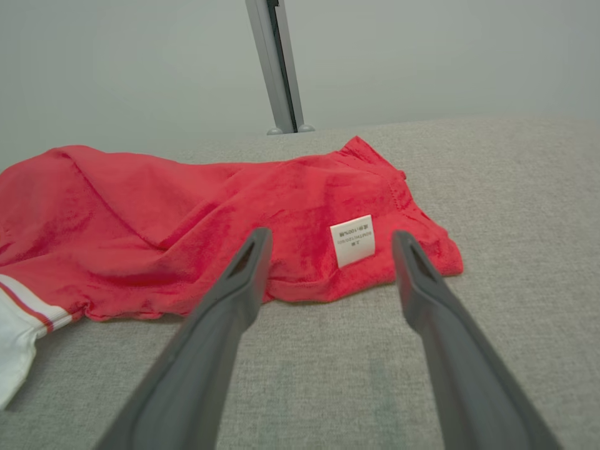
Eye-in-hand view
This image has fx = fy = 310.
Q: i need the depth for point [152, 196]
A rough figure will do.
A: 26 cm
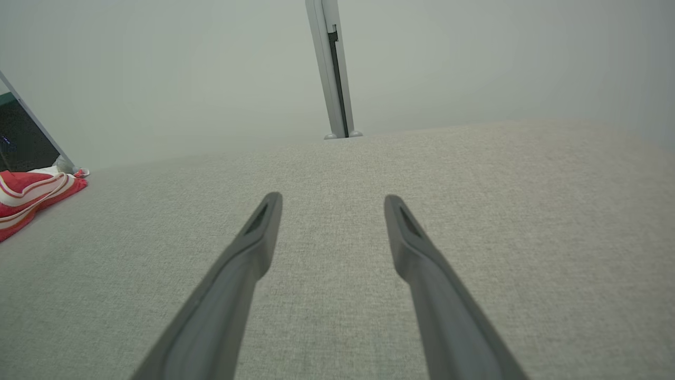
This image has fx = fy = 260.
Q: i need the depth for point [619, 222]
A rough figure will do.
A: 20 cm
